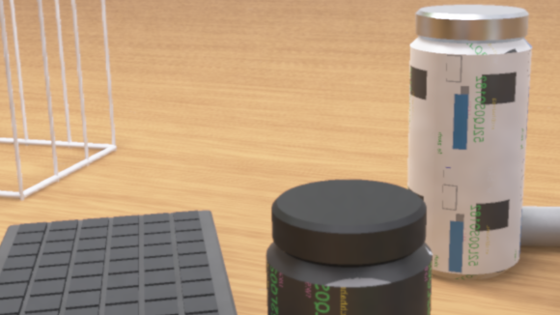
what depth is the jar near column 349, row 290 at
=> 10.7 inches
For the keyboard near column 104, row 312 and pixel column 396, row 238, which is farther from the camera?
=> the keyboard near column 104, row 312
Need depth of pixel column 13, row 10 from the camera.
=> 29.5 inches
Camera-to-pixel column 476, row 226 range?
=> 17.7 inches
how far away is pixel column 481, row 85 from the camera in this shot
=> 16.9 inches
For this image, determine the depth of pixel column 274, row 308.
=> 11.6 inches
